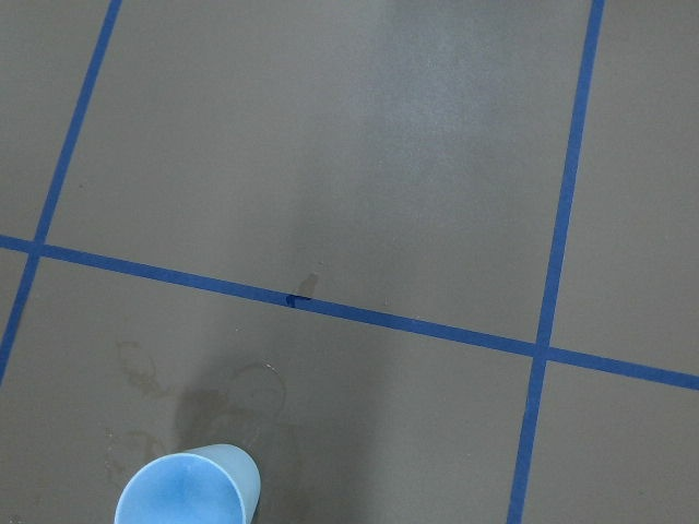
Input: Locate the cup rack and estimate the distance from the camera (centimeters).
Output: I'd need a view that shows the cup rack, and this one doesn't.
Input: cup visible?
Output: Yes.
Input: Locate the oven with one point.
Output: I don't see an oven.
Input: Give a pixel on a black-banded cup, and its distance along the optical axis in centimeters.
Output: There isn't a black-banded cup in this view.
